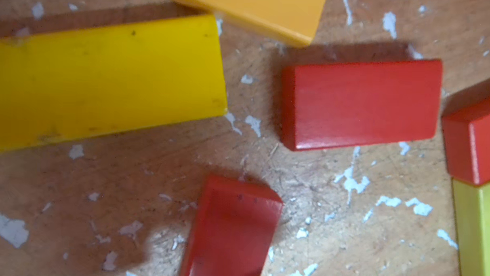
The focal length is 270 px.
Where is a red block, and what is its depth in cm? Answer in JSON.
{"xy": [240, 209], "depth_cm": 10.0}
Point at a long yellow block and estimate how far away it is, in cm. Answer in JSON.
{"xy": [0, 94], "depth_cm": 7.9}
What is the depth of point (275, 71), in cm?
10.5
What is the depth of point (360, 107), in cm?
10.0
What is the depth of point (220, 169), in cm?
11.1
